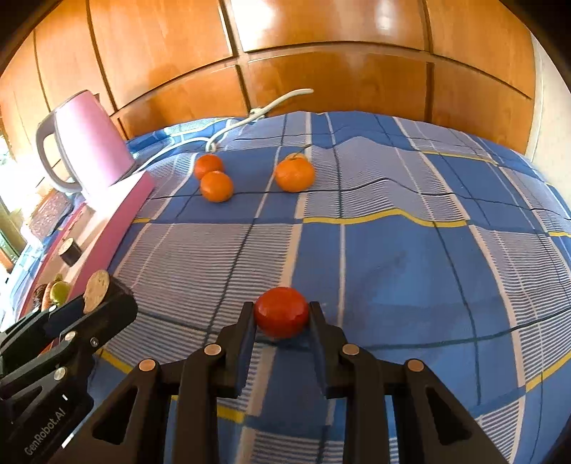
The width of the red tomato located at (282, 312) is 29 mm.
